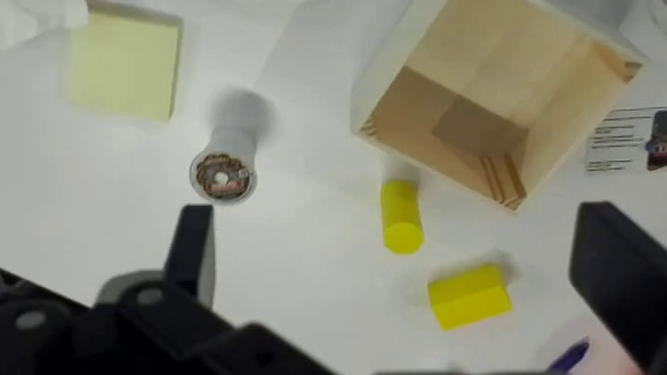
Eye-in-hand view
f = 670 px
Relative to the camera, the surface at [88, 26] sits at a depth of 0.477 meters.
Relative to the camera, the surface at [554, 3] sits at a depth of 0.426 meters.
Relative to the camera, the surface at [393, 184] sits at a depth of 0.533 meters.
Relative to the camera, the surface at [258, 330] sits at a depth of 0.100 meters.
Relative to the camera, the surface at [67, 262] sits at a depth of 0.610 meters.
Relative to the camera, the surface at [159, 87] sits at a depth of 0.501 meters.
